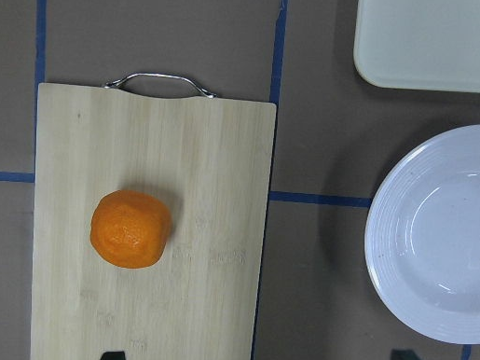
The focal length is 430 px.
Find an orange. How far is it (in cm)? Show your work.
Pixel: (131, 223)
Edge pixels: (92, 216), (165, 241)
Apparent span = √((165 − 92)² + (241 − 216)²) = 77 px
Actual span ≈ 7.1 cm
Distance = focal length × actual span ÷ apparent span = 430 × 7.1 ÷ 77 = 39.6 cm
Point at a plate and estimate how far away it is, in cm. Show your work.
Pixel: (440, 230)
Edge pixels: (440, 134), (440, 339)
Apparent span = 339 − 134 = 205 px
Actual span ≈ 21.2 cm
Distance = focal length × actual span ÷ apparent span = 430 × 21.2 ÷ 205 = 44.5 cm
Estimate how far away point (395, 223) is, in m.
0.441
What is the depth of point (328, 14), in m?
0.427
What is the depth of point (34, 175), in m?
0.456
